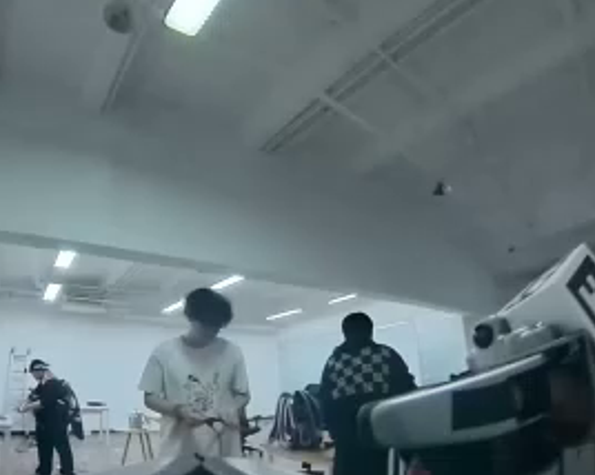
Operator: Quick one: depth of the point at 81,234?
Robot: Around 1.85 metres.
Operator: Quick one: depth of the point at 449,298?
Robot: Around 5.47 metres.
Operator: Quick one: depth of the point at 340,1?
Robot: Around 2.09 metres.
